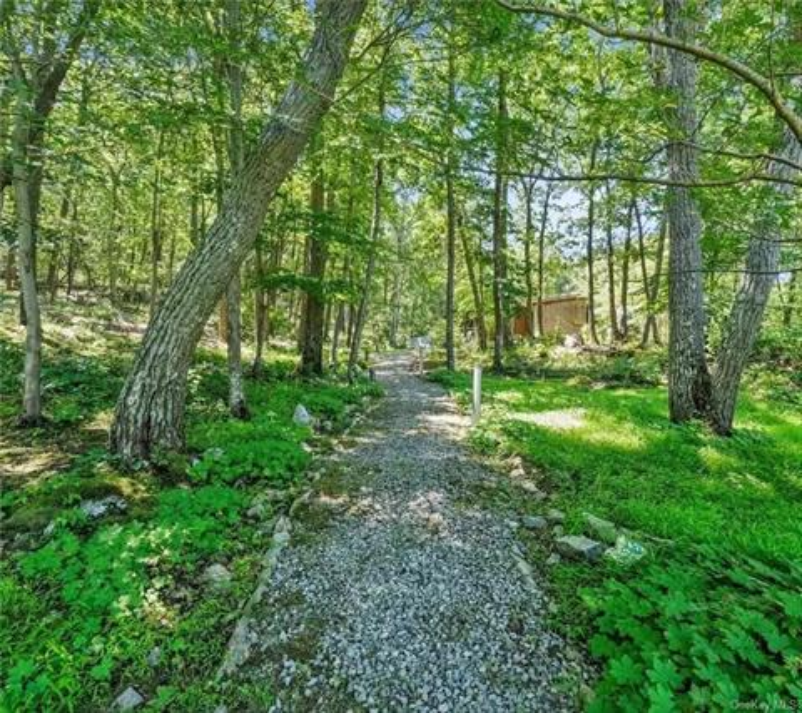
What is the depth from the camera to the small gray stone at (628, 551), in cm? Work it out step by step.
Opposite edges: (615, 540), (644, 556)
Real size parallel to the image plane: about 22.2 cm
Size in the image = sqrt((644 - 615)^2 + (556 - 540)^2) = 33 px
Focal length: about 450 px
Distance = focal length * real size / size in the image = 450 * 22.2 / 33 = 302.7 cm
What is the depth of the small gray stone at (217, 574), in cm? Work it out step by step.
Opposite edges: (202, 576), (232, 576)
Real size parallel to the image plane: about 20.0 cm
Size in the image = 232 - 202 = 30 px
Distance = focal length * real size / size in the image = 450 * 20.0 / 30 = 300.0 cm
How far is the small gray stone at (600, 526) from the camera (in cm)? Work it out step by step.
Opposite edges: (583, 521), (618, 536)
Real size parallel to the image plane: about 28.6 cm
Size in the image = sqrt((618 - 583)^2 + (536 - 521)^2) = 38 px
Distance = focal length * real size / size in the image = 450 * 28.6 / 38 = 338.7 cm
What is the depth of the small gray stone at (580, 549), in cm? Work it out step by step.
Opposite edges: (555, 544), (605, 549)
Real size parallel to the image plane: about 35.8 cm
Size in the image = sqrt((605 - 555)^2 + (549 - 544)^2) = 50 px
Distance = focal length * real size / size in the image = 450 * 35.8 / 50 = 322.2 cm
